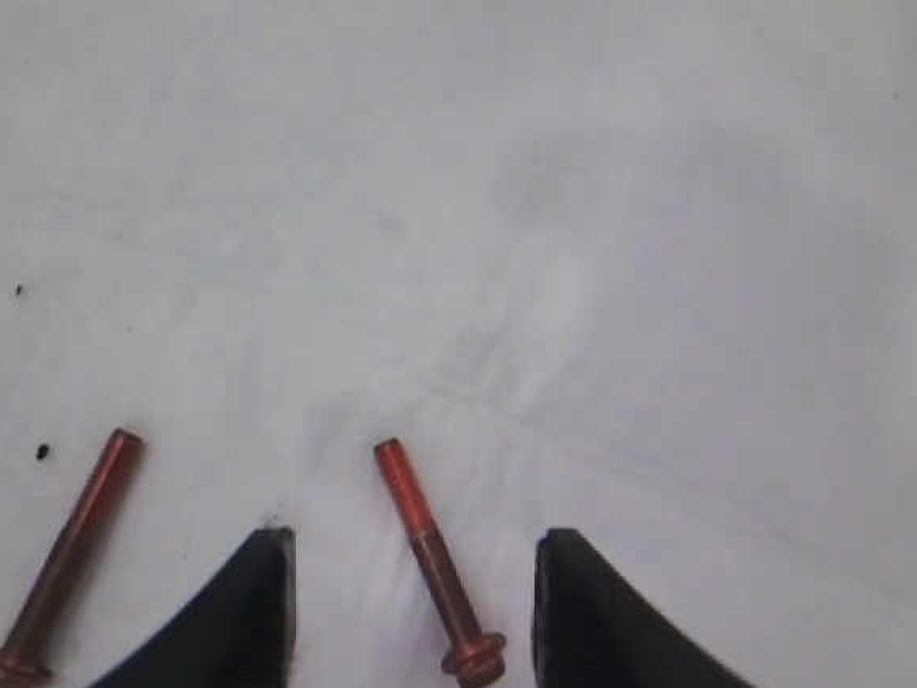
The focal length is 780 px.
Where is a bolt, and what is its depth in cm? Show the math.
Pixel: (445, 591)
Edges: (415, 471), (484, 686)
Apparent size = √((484 - 415)² + (686 - 471)²) = 226 px
Physical size ≈ 6.5 cm
Depth = focal length · physical size / apparent size = 780 · 6.5 / 226 = 22.4 cm
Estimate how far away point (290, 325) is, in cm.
23.9
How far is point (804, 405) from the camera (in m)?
0.272
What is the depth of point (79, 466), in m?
0.225
